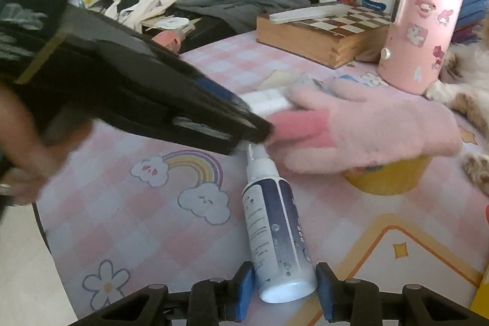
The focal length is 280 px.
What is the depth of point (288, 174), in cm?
21.9
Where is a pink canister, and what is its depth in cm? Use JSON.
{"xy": [418, 36], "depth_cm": 25.9}
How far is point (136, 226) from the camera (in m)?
0.183
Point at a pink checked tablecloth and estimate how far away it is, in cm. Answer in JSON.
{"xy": [118, 212], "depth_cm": 18.9}
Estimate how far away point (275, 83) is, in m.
0.253
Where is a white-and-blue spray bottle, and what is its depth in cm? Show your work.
Location: (275, 237)
Opposite edges: (246, 227), (298, 217)
Apparent size = √((298 − 246)² + (227 − 217)²) = 53 px
Physical size ≈ 2.7 cm
Distance from the camera = focal length × physical size ÷ apparent size = 280 × 2.7 ÷ 53 = 14.3 cm
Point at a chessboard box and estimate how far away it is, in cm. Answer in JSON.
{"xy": [329, 36], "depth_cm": 30.9}
